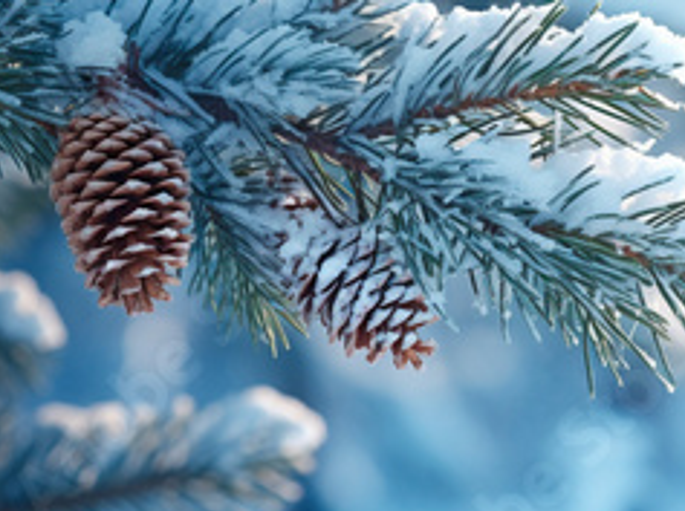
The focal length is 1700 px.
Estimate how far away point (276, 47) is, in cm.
44.6
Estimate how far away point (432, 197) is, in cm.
44.2
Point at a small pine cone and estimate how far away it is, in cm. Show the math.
Location: (122, 206)
Edges: (99, 114), (145, 310)
Size in the image = sqrt((145 - 99)^2 + (310 - 114)^2) = 201 px
Real size ≈ 5.3 cm
Distance = focal length * real size / size in the image = 1700 * 5.3 / 201 = 44.8 cm
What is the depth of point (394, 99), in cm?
45.3
